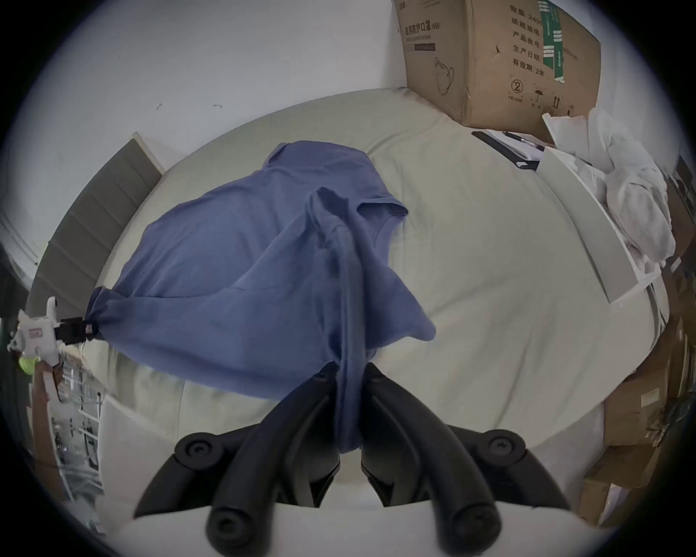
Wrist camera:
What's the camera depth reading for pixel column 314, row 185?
28.7 cm
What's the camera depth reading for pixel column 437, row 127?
36.4 cm
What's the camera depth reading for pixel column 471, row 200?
23.7 cm
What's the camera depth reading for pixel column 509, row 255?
18.9 cm
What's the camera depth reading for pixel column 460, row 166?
27.5 cm
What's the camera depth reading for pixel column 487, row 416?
12.3 cm
